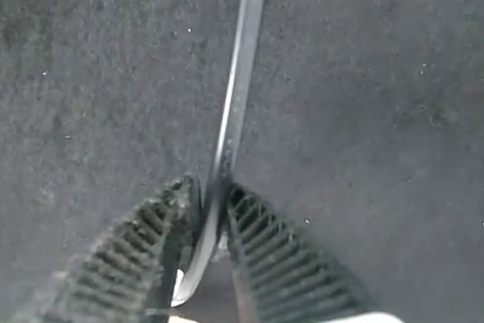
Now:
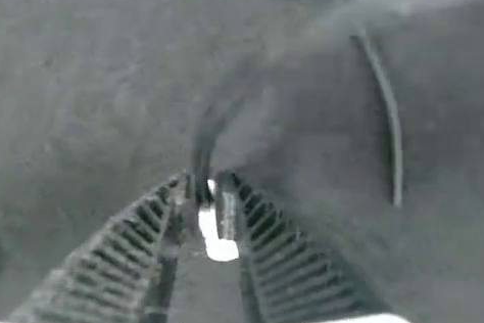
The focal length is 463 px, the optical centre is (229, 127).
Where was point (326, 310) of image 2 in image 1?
on the gripper
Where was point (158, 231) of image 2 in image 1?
on the gripper
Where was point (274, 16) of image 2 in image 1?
out of view
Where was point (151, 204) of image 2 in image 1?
on the gripper
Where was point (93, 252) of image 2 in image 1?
on the gripper
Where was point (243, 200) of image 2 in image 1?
on the gripper
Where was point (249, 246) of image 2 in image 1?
on the gripper
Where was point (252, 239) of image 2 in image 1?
on the gripper
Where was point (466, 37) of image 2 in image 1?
out of view
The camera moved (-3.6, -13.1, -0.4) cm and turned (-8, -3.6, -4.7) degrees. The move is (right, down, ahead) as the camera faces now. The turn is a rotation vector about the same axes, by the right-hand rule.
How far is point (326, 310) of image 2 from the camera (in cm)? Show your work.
Same point in image 1: it moves with the camera, so can't triangulate
Depth by eye ≈ 8.4 cm
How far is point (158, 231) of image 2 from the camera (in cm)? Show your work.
Same point in image 1: it moves with the camera, so can't triangulate
Depth by eye ≈ 10.6 cm
